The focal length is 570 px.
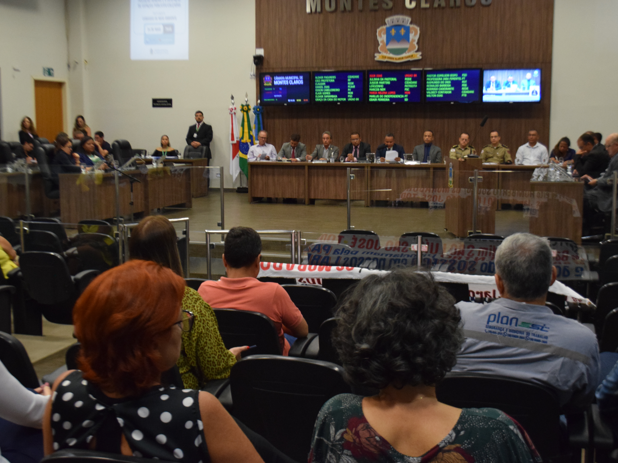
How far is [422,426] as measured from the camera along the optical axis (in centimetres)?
105

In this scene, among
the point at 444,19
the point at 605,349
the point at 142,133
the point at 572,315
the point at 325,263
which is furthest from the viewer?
the point at 142,133

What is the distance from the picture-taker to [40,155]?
7641mm

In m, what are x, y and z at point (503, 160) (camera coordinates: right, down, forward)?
(3.19, -1.17, 9.30)

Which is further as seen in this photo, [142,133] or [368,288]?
[142,133]

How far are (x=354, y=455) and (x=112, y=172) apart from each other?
5657 mm

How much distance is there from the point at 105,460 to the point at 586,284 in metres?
4.00

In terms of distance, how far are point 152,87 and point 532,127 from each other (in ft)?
25.7

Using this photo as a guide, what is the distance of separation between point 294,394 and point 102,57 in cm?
1247

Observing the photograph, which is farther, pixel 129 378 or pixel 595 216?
pixel 595 216

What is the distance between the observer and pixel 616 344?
2.55 metres

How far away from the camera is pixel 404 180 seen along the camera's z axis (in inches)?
246

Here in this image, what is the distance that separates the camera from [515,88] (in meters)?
9.80

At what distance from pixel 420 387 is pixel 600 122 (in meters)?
10.1

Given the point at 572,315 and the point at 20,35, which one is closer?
the point at 572,315

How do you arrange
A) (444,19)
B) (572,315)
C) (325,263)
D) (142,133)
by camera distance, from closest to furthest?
(572,315) → (325,263) → (444,19) → (142,133)

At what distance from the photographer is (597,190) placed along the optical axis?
586cm

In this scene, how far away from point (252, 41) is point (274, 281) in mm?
8521

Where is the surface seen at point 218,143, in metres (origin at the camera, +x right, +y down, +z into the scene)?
(-1.92, -1.87, 12.02)

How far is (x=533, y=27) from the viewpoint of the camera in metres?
9.82

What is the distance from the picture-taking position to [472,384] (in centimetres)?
166

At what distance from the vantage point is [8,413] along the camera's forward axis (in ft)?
4.98

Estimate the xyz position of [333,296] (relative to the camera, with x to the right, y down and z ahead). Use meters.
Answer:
(0.13, 0.35, 3.02)
